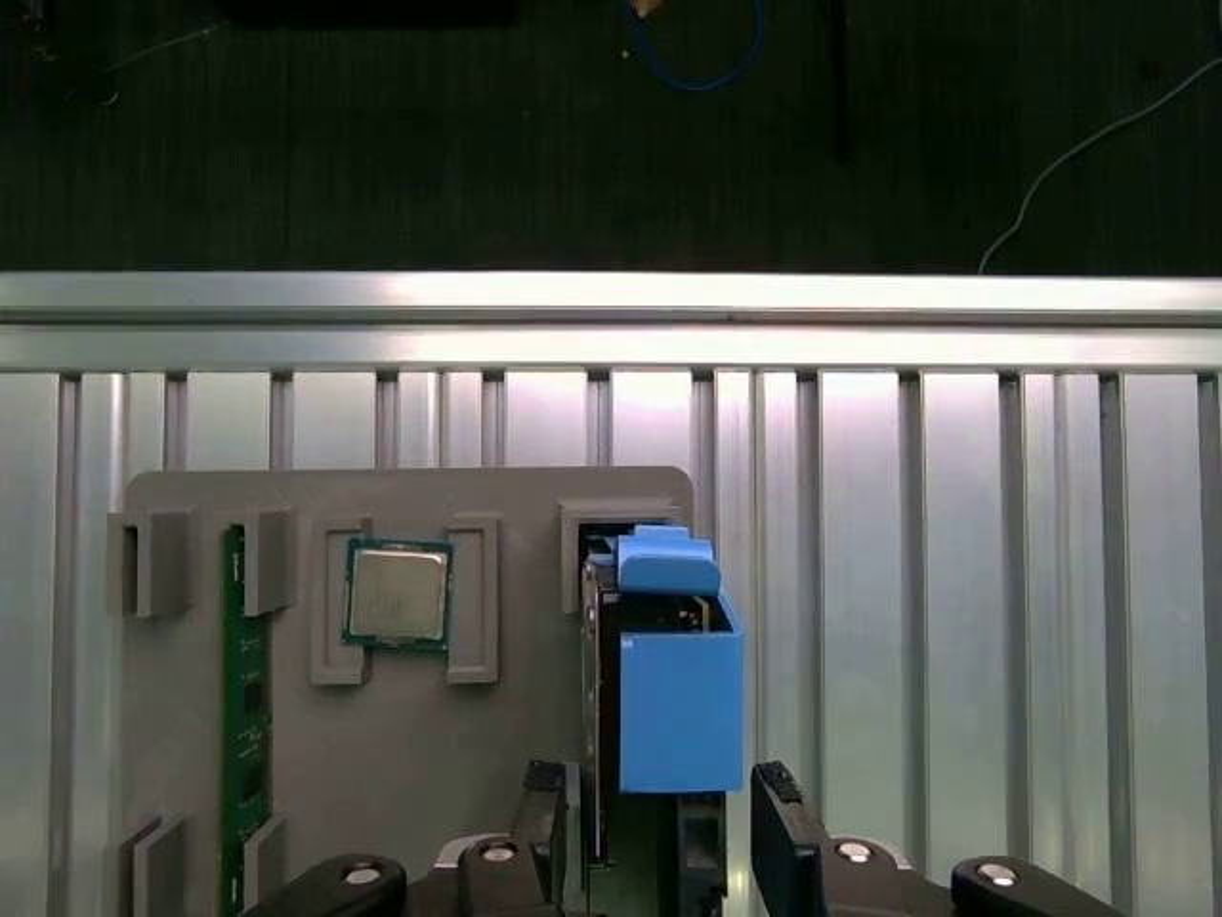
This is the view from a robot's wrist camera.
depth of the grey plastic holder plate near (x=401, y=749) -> Estimated at 27.0 cm.
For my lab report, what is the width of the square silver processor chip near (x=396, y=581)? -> 3.4 cm wide.
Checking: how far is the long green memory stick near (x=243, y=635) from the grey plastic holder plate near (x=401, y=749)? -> Looks like 6.8 cm.
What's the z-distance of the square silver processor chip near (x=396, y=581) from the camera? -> The depth is 25.9 cm.
